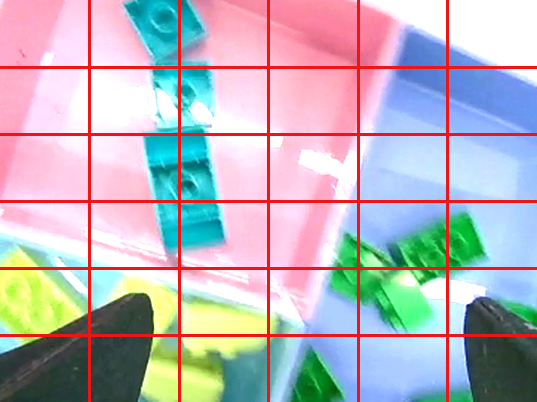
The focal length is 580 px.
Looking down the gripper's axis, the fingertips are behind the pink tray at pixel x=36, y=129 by 15.5 cm.
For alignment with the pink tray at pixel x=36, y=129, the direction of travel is left.
